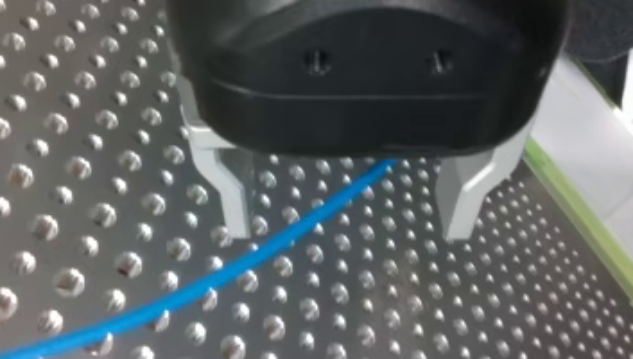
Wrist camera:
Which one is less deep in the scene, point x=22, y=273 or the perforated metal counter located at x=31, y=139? Point x=22, y=273.
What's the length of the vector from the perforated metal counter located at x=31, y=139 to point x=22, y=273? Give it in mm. About 52 mm.
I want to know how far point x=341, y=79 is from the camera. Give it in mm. About 81 mm.
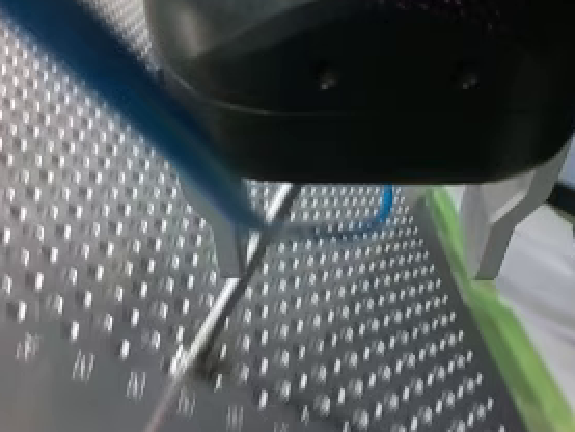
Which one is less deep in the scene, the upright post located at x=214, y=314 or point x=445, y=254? The upright post located at x=214, y=314.
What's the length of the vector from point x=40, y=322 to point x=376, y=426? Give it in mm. About 149 mm.
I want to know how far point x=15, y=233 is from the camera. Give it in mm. About 274 mm.
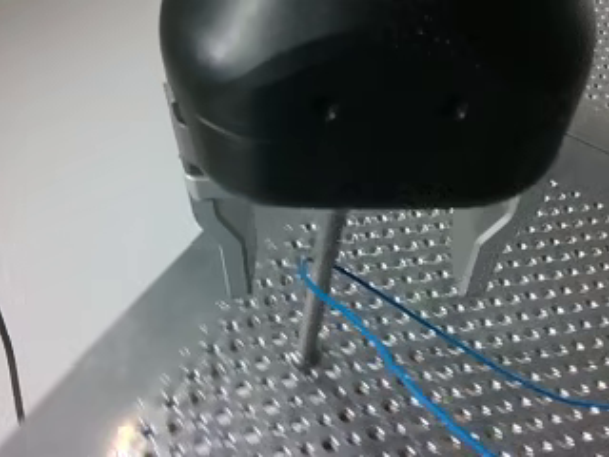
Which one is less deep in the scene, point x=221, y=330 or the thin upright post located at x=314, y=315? The thin upright post located at x=314, y=315.
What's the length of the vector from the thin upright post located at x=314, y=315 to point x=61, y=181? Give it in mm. About 261 mm.
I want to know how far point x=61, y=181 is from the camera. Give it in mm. About 466 mm.
